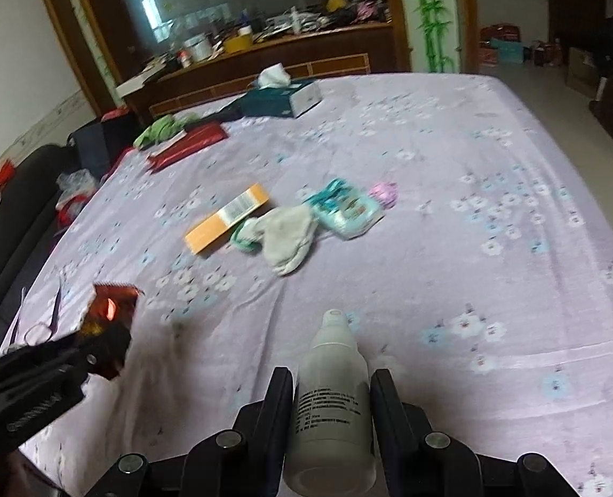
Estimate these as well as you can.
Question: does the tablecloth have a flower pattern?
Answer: Yes, it's printed with small flowers.

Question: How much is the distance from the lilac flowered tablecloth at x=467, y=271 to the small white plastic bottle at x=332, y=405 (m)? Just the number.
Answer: 0.215

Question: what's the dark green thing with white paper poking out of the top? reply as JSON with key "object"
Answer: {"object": "tissue box"}

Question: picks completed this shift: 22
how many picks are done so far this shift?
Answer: 22 picks

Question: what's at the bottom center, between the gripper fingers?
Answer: a white plastic bottle

